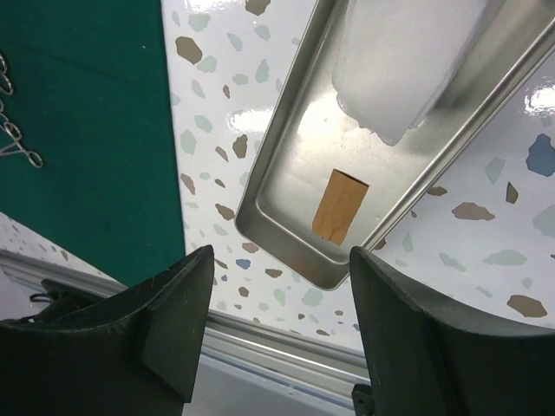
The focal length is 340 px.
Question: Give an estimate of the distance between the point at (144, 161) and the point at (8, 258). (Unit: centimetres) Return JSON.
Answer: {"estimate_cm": 60.5}

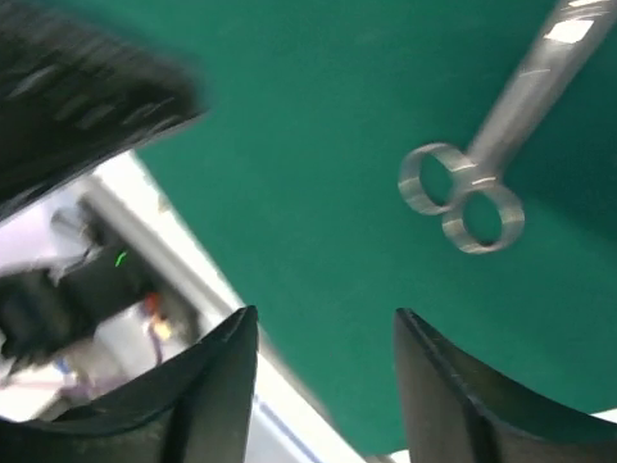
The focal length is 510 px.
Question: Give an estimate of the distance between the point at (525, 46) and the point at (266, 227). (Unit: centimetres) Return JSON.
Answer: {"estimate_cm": 17.9}

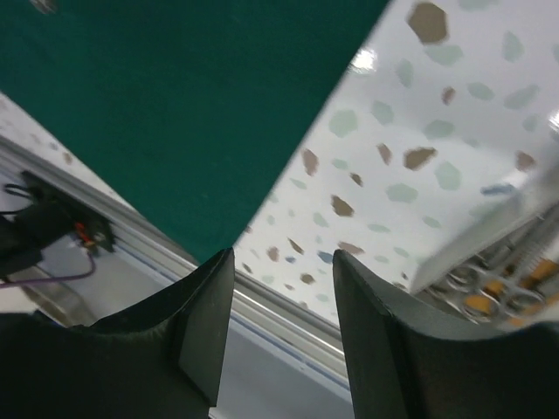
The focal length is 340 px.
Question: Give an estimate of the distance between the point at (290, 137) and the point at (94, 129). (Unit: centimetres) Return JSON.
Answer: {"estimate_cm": 24.6}

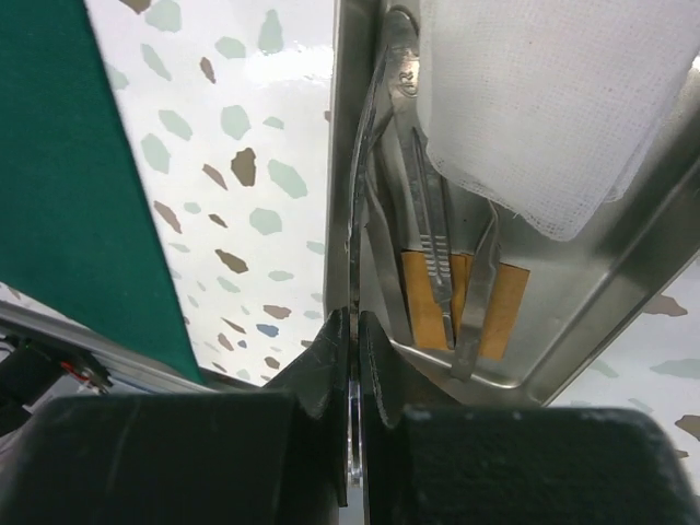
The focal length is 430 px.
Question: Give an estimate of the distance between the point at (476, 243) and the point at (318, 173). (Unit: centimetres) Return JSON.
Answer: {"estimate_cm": 6.3}

